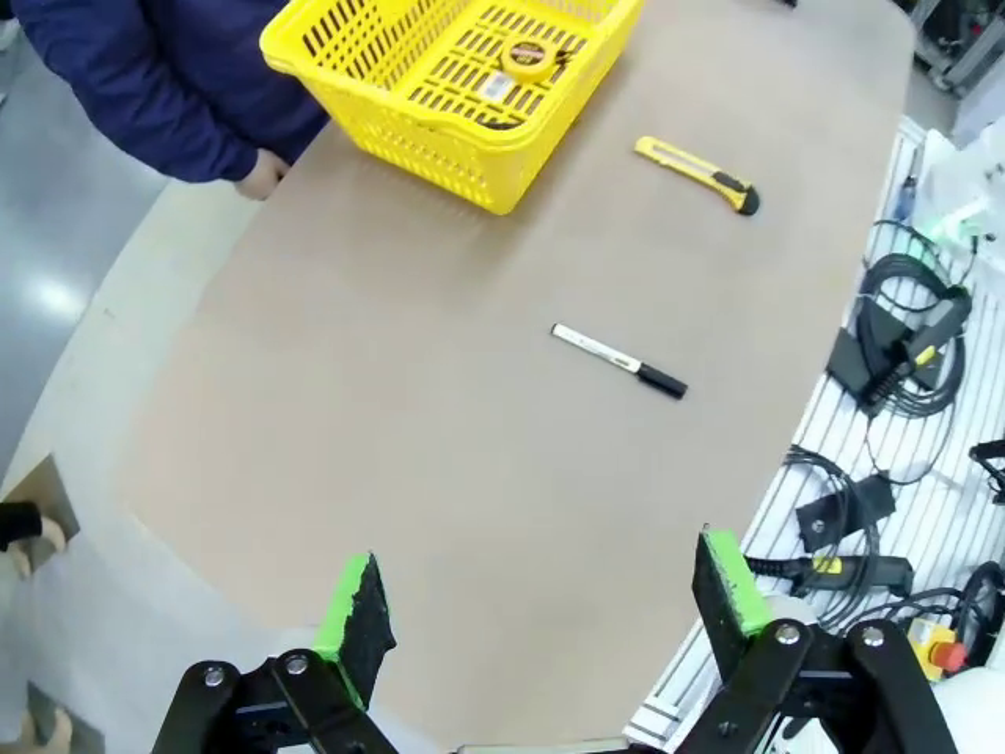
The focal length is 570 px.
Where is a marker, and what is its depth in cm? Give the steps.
Pixel: (650, 376)
Edges: (554, 325), (685, 393)
Apparent span = sqrt((685 - 554)^2 + (393 - 325)^2) = 148 px
Real span ≈ 13.7 cm
Depth = focal length * real span / apparent span = 570 * 13.7 / 148 = 52.8 cm
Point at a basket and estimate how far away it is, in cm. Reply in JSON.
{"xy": [410, 77], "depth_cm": 57.3}
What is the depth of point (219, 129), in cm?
64.4
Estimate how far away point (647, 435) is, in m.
0.509
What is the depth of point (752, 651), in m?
0.089
